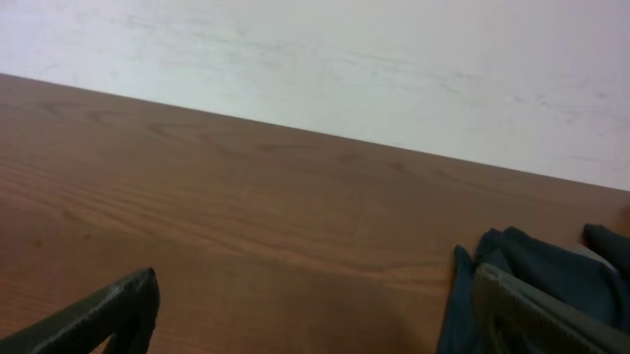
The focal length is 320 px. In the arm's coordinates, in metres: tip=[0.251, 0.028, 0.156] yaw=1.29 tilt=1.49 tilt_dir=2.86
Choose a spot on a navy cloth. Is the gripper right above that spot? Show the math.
Navy cloth: at (569, 275)
Going straight down, the gripper lands: below the picture
Error right in the picture ≈ 0.288 m
Error up in the picture ≈ 0.177 m
Picture right, in the arm's axes = (cos(yaw), sin(yaw)) = (cos(1.29), sin(1.29)) = (0.277, 0.961)
Picture up, in the arm's axes = (-sin(yaw), cos(yaw)) = (-0.961, 0.277)
Move = error right × picture right + error up × picture up = 0.288 × (0.277, 0.961) + 0.177 × (-0.961, 0.277) = (-0.090, 0.326) m
Target = tip + move = (0.251, 0.028) + (-0.090, 0.326) = (0.161, 0.354) m
Length of the move = √((-0.090)² + 0.326²) = 0.338 m
Lined up (within 0.02 m)? 0.338 ≥ 0.02, so no
